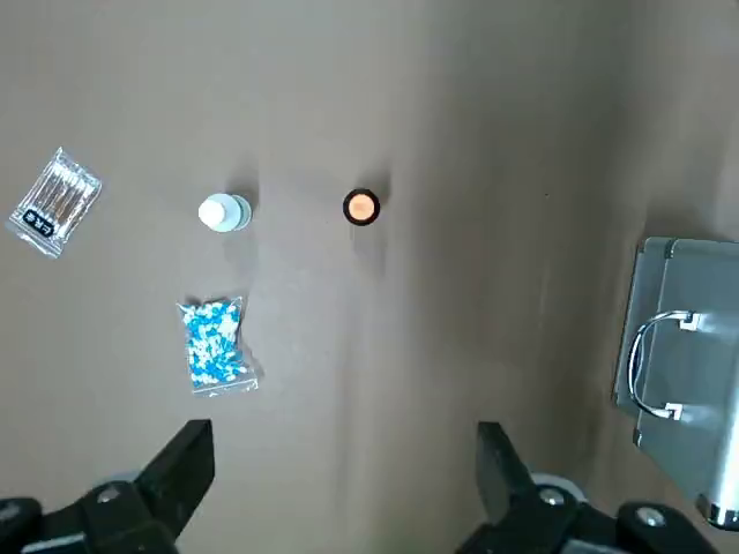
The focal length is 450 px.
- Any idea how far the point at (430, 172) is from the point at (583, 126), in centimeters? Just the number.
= 21.5
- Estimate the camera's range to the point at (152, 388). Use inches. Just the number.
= 24.9
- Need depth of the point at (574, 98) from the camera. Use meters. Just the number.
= 0.588
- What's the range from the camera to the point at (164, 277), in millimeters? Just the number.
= 608
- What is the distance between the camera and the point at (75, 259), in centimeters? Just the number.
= 60.0
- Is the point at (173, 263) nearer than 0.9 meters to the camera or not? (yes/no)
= Yes.
